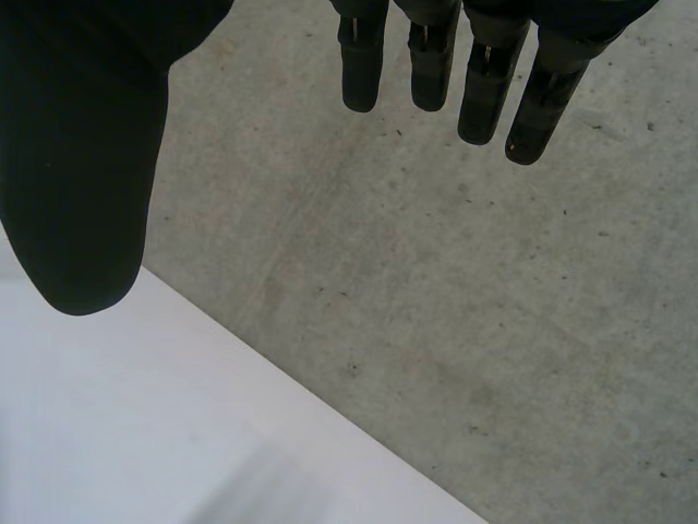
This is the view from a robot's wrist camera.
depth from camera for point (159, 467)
16.4 inches
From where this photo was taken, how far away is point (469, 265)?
25.1 inches
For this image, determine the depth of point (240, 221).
28.8 inches
